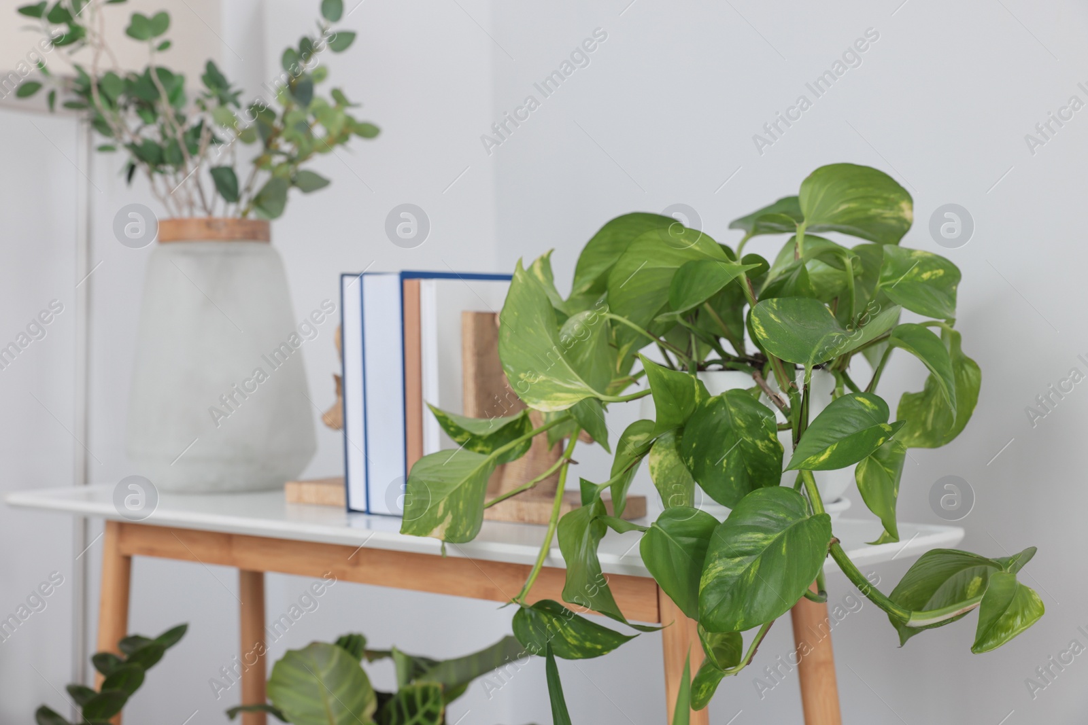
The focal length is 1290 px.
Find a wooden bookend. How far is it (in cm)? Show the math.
Pixel: (507, 402)
Opposite edges: (462, 313), (551, 516)
Size in the image = sqrt((551 - 462)**2 + (516 - 313)**2) = 222 px
Physical size ~ 21.2 cm
Depth = focal length * physical size / size in the image = 1290 * 21.2 / 222 = 123.2 cm
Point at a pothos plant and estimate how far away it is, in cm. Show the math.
Pixel: (732, 425)
Opposite edges: (406, 499), (976, 364)
Size in the image = sqrt((976 - 406)**2 + (499 - 364)**2) = 586 px
Physical size ~ 42.4 cm
Depth = focal length * physical size / size in the image = 1290 * 42.4 / 586 = 93.3 cm
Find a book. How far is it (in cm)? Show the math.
Pixel: (402, 374)
Opposite edges: (364, 509), (432, 272)
Size in the image = sqrt((432 - 364)**2 + (509 - 272)**2) = 247 px
Physical size ~ 23.7 cm
Depth = focal length * physical size / size in the image = 1290 * 23.7 / 247 = 123.8 cm
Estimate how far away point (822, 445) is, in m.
0.85
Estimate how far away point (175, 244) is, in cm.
146.8
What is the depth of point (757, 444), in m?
0.89
